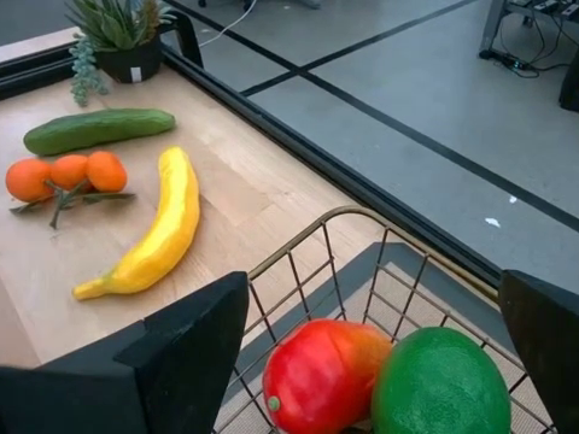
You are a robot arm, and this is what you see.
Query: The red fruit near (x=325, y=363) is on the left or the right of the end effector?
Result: left
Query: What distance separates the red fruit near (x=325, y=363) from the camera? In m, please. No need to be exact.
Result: approximately 0.20 meters
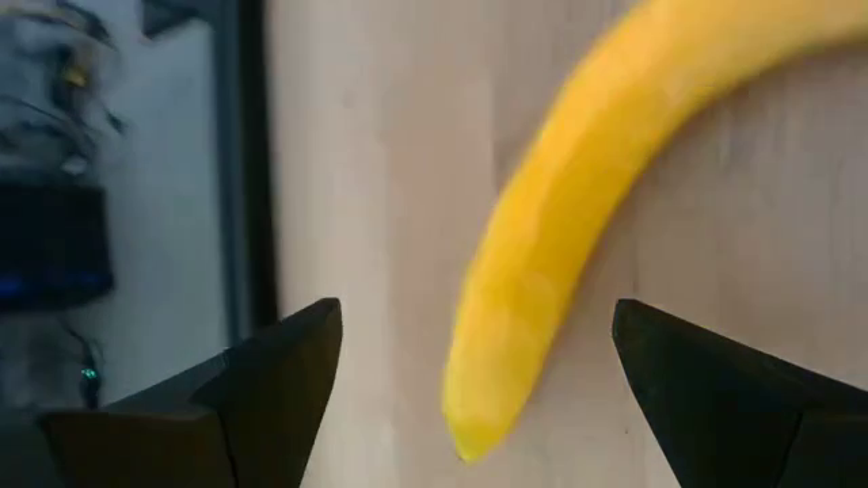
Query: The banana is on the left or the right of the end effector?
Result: right
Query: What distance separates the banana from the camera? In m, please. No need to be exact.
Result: approximately 0.10 meters
